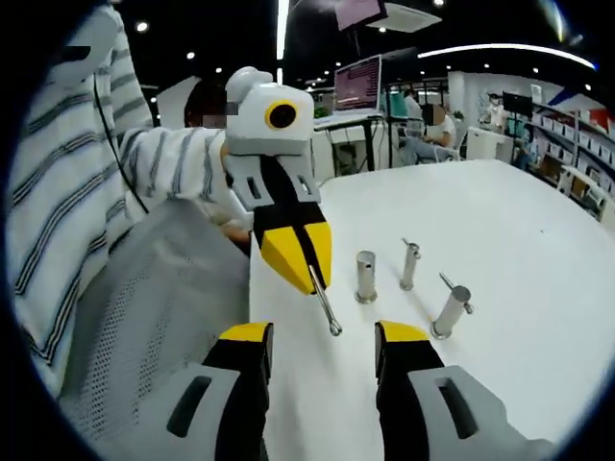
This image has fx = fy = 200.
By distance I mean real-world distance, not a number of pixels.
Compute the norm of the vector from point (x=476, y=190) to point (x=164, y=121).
about 474.7 centimetres
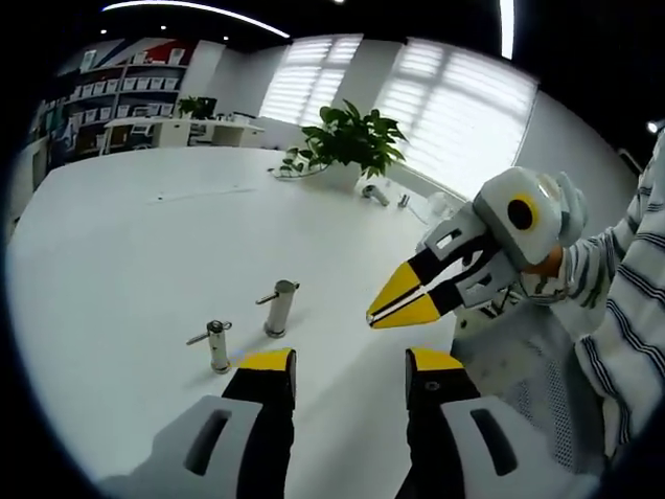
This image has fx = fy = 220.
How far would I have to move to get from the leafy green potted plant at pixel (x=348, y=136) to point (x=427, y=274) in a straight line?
about 73.2 centimetres
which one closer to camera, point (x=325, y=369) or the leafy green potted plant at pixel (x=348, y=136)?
point (x=325, y=369)
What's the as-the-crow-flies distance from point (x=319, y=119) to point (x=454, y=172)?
about 202.4 centimetres
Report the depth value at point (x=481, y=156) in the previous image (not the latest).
about 225.0 centimetres
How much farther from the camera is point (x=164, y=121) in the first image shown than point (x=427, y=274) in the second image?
261.0 centimetres
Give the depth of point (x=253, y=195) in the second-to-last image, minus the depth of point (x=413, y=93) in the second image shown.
-187.4 centimetres
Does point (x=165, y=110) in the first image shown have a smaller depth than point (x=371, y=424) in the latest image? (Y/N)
N
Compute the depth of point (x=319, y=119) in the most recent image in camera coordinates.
about 285.8 centimetres
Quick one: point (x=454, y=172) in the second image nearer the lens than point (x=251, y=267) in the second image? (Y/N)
N
